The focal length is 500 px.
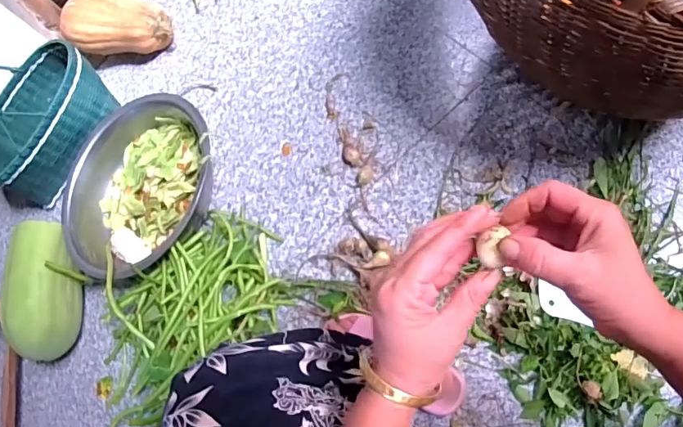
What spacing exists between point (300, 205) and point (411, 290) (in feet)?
1.783

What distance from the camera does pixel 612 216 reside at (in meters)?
0.274

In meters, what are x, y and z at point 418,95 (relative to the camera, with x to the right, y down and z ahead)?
(0.124, -0.201, 0.822)

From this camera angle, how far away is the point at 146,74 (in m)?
1.005

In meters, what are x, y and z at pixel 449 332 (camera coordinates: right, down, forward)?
(0.067, 0.073, 0.299)

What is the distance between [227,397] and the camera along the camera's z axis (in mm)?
351

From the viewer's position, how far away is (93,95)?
90.7 centimetres

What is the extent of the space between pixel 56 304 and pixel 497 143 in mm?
790

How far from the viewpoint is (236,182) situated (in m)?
0.865

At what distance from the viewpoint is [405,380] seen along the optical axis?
0.969 ft

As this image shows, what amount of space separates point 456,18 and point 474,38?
0.173 ft

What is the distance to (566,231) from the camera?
1.049ft

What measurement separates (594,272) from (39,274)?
0.842 metres

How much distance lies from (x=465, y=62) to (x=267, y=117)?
35.5 centimetres

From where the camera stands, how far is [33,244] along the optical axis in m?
0.768

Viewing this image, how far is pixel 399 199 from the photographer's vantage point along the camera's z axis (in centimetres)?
77.2

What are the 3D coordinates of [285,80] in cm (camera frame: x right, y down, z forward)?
(-10.5, -24.5, 89.7)
